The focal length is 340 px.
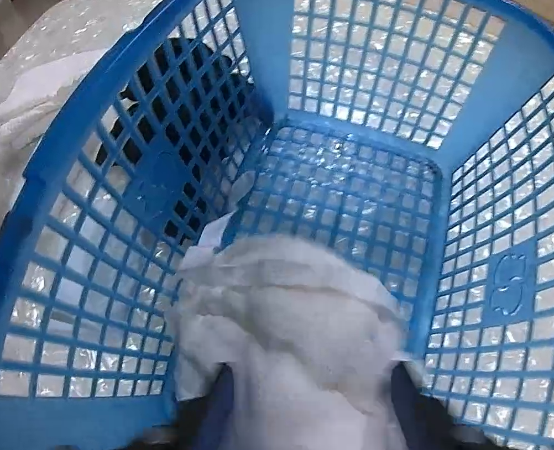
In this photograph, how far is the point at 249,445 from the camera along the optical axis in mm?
104

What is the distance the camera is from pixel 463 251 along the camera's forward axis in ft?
0.54

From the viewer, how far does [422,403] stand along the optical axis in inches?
3.01

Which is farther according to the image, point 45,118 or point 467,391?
point 45,118

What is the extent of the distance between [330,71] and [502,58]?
96 mm

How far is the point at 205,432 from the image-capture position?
0.07 meters

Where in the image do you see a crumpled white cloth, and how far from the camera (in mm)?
[305,348], 120 mm

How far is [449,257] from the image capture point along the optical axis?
0.17 m

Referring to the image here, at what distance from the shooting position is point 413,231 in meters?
0.18

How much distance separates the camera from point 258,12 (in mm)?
147

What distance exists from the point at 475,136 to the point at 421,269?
88 mm

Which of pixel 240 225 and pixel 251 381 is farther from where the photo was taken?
pixel 240 225

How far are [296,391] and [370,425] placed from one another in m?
0.03

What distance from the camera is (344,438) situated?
0.321ft

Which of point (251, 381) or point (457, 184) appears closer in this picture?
point (251, 381)

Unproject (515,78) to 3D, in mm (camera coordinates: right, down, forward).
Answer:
(116, -82, 131)

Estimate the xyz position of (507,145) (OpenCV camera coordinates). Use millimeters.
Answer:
(120, -49, 148)

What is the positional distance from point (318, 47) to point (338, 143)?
64 millimetres
